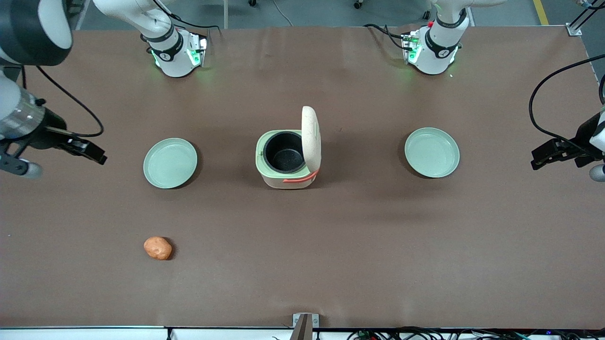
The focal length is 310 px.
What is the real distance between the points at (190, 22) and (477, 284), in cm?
259.2
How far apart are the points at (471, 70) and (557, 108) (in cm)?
35.3
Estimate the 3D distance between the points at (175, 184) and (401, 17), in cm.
221.4
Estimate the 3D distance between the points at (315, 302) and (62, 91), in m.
1.30
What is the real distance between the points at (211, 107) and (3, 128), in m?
0.78
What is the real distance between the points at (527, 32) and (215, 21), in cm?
206.6
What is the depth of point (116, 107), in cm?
125.5
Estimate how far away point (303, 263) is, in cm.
102.7
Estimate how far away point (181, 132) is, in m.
1.21
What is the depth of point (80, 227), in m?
1.08
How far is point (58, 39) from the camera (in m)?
0.47
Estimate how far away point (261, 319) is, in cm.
96.8
